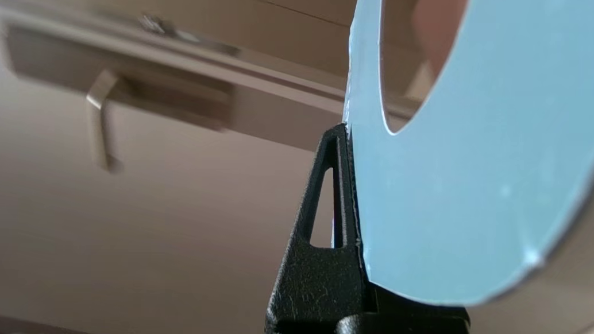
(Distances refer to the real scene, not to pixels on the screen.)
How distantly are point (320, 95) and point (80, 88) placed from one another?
0.34 meters

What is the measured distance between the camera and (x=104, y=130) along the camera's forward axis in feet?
1.68

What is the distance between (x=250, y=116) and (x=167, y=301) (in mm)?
643

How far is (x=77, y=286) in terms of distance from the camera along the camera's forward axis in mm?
964

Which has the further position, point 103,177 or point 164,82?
point 103,177

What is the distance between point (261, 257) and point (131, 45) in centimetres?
47.5

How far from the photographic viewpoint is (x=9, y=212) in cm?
77.8

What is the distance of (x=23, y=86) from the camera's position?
0.56 meters

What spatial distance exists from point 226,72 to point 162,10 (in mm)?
140

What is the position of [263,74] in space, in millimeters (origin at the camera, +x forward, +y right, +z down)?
(500, -44, -125)

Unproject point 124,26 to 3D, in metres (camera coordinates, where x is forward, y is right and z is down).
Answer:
(0.501, -0.231, -0.189)

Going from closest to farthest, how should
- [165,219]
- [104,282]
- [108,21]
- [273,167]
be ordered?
1. [108,21]
2. [273,167]
3. [165,219]
4. [104,282]

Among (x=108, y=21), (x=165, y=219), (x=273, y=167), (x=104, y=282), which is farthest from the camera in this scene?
(x=104, y=282)

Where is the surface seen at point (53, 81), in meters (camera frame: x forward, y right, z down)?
(0.530, -0.340, -0.120)

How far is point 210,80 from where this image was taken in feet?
1.67

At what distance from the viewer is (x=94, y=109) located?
0.49 m

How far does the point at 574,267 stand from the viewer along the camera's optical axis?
68.5 centimetres

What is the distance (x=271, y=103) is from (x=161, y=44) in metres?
0.16

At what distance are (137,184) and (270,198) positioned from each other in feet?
0.78

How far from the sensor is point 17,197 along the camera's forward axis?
741mm

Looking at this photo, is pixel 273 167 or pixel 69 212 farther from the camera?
pixel 69 212

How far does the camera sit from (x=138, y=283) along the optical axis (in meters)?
0.91

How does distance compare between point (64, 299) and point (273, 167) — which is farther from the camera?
point (64, 299)
